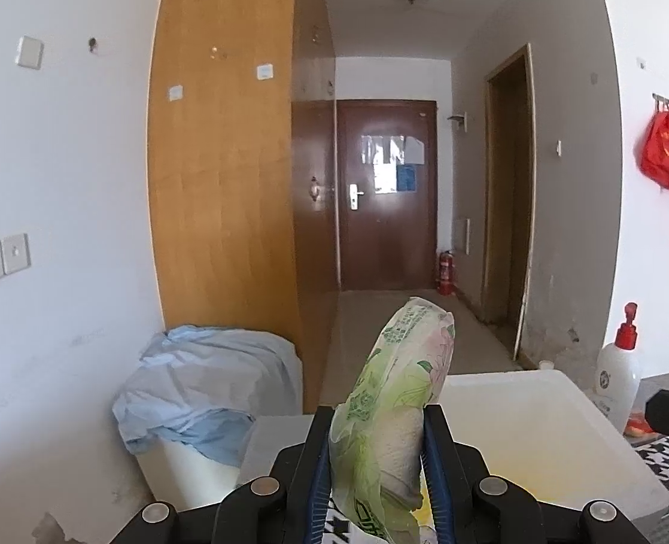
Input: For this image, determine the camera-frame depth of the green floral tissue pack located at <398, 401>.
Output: 4.0 inches, roughly.
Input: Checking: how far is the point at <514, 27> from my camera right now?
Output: I'd estimate 71.3 inches.
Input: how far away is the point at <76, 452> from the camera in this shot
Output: I'd estimate 29.6 inches.
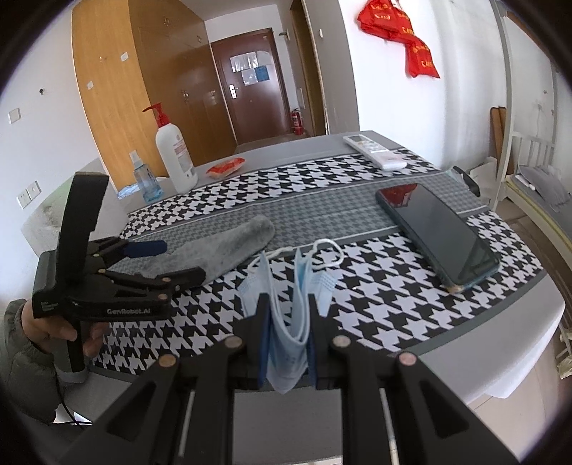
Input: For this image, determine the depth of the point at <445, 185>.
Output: 10.1 inches, roughly.
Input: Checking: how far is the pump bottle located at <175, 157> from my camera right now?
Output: I'd estimate 13.9 inches.
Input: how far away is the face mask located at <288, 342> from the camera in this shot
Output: I'd estimate 3.5 inches.
